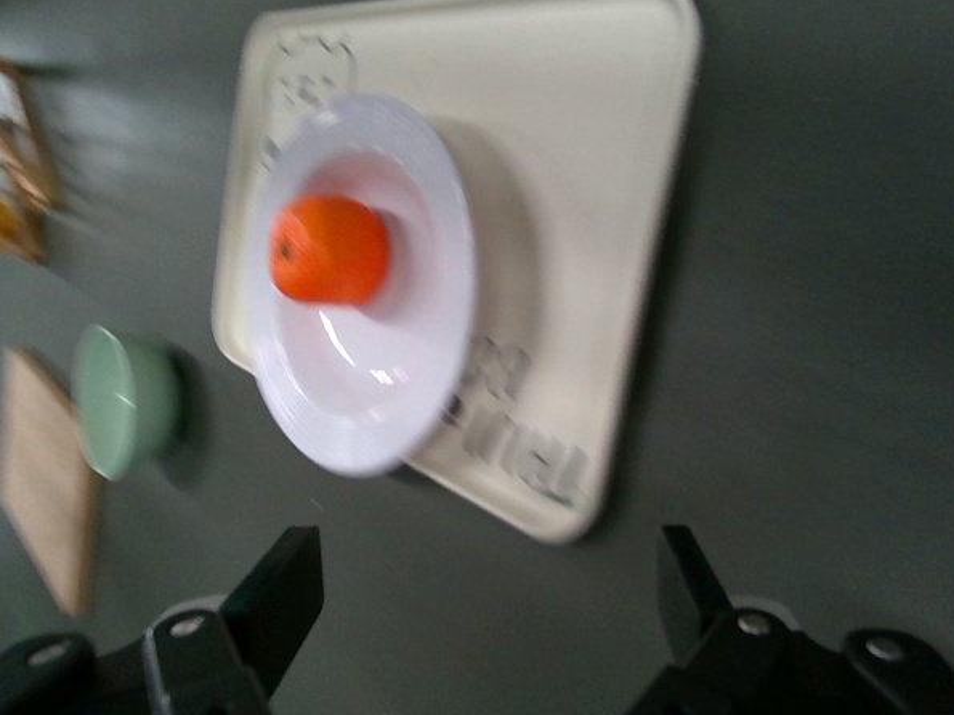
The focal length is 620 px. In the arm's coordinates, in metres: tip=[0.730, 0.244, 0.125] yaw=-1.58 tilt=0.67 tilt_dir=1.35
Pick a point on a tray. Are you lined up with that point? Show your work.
Tray: pixel (594, 138)
Where the gripper would land if it went straight down: (680, 469)
Offset right in the picture ≈ -0.039 m
Offset up in the picture ≈ 0.153 m
Picture right, in the arm's axes = (cos(yaw), sin(yaw)) = (cos(-1.58), sin(-1.58)) = (-0.009, -1.000)
Picture up, in the arm's axes = (-sin(yaw), cos(yaw)) = (1.000, -0.009)
Move = offset right · picture right + offset up · picture up = -0.039 · (-0.009, -1.000) + 0.153 · (1.000, -0.009) = (0.153, 0.038) m
Goal = tip + move = (0.730, 0.244) + (0.153, 0.038) = (0.883, 0.282) m
Distance to move = √(0.153² + 0.038²) = 0.158 m
Lined up (within 0.02 m)? 0.158 ≥ 0.02, so no
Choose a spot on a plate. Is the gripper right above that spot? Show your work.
Plate: pixel (441, 249)
Where the gripper would land if it went straight down: (680, 469)
Offset right in the picture ≈ -0.119 m
Offset up in the picture ≈ 0.106 m
Picture right, in the arm's axes = (cos(yaw), sin(yaw)) = (cos(-1.58), sin(-1.58)) = (-0.009, -1.000)
Picture up, in the arm's axes = (-sin(yaw), cos(yaw)) = (1.000, -0.009)
Move = offset right · picture right + offset up · picture up = -0.119 · (-0.009, -1.000) + 0.106 · (1.000, -0.009) = (0.107, 0.118) m
Goal = tip + move = (0.730, 0.244) + (0.107, 0.118) = (0.837, 0.362) m
Distance to move = √(0.107² + 0.118²) = 0.159 m
Lined up (within 0.02 m)? 0.159 ≥ 0.02, so no
